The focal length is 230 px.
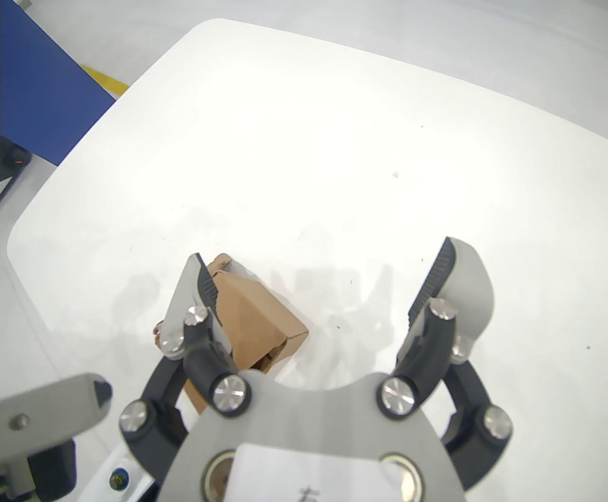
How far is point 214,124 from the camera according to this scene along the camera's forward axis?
1.126 feet

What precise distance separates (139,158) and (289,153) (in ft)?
0.820

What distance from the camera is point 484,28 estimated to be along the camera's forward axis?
49.73 inches

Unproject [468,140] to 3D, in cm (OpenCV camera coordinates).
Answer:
(19.1, -12.1, 28.4)

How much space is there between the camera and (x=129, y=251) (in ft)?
0.950

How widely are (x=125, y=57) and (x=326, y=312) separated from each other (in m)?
2.580

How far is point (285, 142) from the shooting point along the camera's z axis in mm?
315

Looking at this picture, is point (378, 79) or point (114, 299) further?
point (378, 79)

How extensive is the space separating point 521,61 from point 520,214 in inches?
62.39

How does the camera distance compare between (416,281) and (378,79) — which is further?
(378,79)

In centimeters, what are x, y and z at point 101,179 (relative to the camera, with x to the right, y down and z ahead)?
(-35.0, -9.4, 34.0)

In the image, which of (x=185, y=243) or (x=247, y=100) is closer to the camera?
(x=185, y=243)

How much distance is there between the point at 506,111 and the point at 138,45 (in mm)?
2597

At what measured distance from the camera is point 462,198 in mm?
260

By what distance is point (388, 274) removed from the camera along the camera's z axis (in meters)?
0.242

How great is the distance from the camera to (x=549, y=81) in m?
1.103

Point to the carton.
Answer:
[256, 313]

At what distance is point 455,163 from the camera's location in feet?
0.903
